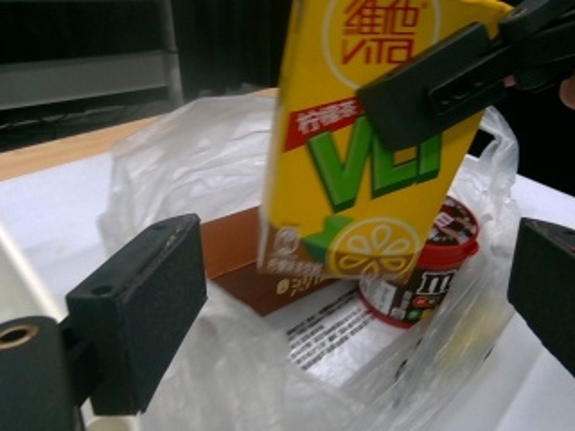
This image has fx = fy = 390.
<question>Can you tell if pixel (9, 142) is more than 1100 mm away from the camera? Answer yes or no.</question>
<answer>Yes</answer>
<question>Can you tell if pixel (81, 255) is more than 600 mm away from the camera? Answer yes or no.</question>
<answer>No</answer>
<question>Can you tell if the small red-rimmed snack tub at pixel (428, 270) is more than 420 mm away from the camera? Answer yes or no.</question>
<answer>No</answer>
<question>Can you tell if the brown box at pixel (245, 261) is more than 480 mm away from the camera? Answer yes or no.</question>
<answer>No</answer>
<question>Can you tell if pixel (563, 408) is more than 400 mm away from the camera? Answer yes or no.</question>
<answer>No</answer>
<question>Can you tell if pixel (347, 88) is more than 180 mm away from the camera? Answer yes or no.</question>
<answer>No</answer>
